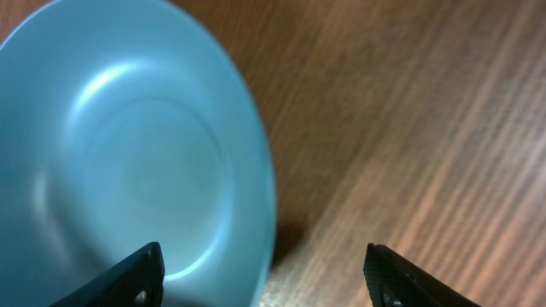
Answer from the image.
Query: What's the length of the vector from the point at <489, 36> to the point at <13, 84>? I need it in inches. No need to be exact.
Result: 10 in
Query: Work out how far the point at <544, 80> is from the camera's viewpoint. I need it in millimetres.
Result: 118 mm
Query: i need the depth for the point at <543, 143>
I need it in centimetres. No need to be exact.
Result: 12 cm
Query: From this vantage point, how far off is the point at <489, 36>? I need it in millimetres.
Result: 124 mm
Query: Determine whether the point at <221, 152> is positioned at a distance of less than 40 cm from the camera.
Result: yes
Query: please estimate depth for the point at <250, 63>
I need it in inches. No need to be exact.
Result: 6 in
